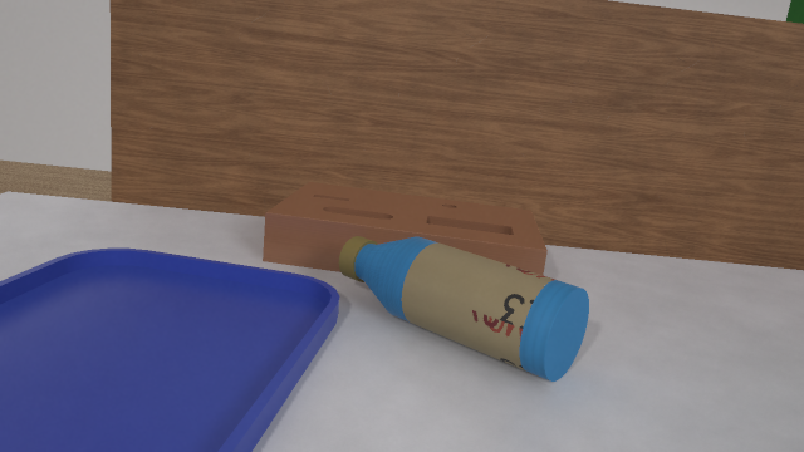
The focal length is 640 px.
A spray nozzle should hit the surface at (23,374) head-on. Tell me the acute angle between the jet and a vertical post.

approx. 0°

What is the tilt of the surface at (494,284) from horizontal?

approx. 39°

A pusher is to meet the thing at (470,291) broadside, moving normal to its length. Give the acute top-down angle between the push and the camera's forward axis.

approx. 39°

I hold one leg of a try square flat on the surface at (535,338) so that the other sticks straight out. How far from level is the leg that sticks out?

approx. 7°

